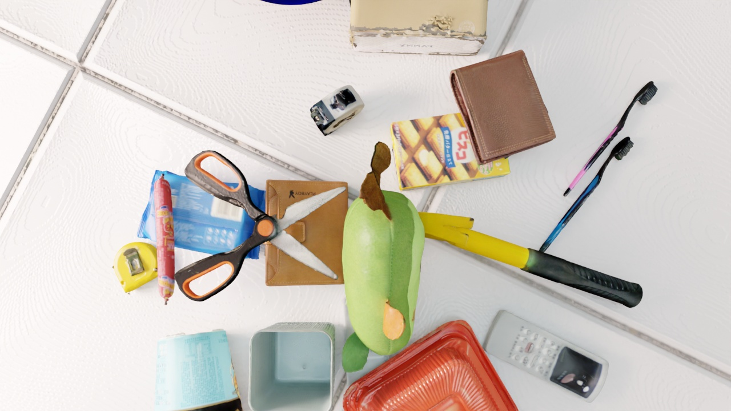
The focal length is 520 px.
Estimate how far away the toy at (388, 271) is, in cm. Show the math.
Opposite edges: (379, 142), (362, 369)
Real span across the line of sight ~ 24.9 cm
Span in the image = sqrt((379 - 362)**2 + (369 - 142)**2) = 228 px
Distance = focal length * real span / span in the image = 520 * 24.9 / 228 = 56.8 cm
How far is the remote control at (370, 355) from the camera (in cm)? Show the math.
Opposite edges: (344, 303), (388, 358)
Real span across the line of sight ~ 8.8 cm
Span in the image = sqrt((388 - 344)**2 + (358 - 303)**2) = 70 px
Distance = focal length * real span / span in the image = 520 * 8.8 / 70 = 65.4 cm
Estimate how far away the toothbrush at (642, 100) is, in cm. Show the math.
Opposite edges: (657, 87), (563, 195)
Real span across the line of sight ~ 18.4 cm
Span in the image = sqrt((657 - 563)**2 + (195 - 87)**2) = 143 px
Distance = focal length * real span / span in the image = 520 * 18.4 / 143 = 66.9 cm
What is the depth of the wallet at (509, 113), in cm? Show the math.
Opposite edges: (486, 59), (519, 152)
Real span across the line of sight ~ 12.0 cm
Span in the image = sqrt((519 - 486)**2 + (152 - 59)**2) = 99 px
Distance = focal length * real span / span in the image = 520 * 12.0 / 99 = 63.0 cm
